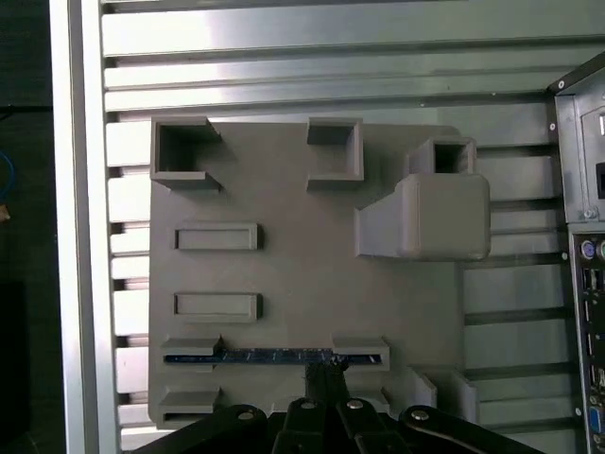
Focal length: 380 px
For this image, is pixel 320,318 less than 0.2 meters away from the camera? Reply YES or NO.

NO

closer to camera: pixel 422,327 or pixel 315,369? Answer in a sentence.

Of pixel 422,327 and pixel 315,369, the one in front from the camera's view is pixel 315,369.

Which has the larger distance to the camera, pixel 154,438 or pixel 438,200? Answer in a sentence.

Of pixel 154,438 and pixel 438,200, the one farther from the camera is pixel 154,438.

